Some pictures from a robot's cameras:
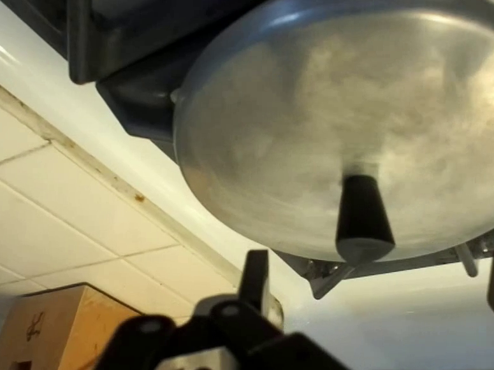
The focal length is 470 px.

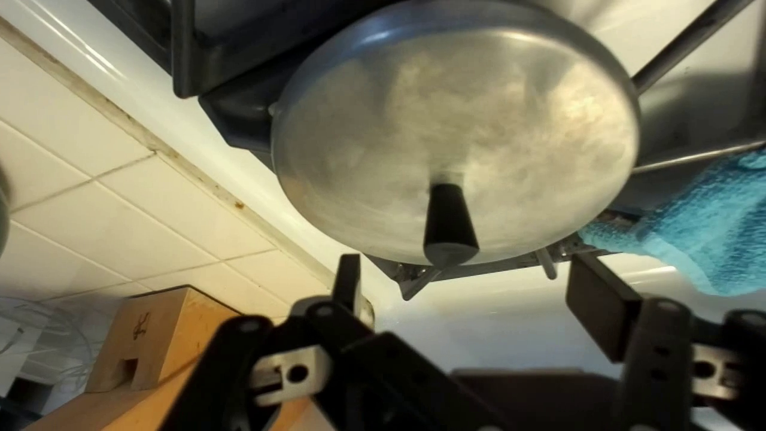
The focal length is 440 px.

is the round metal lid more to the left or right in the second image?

right

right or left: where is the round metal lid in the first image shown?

right

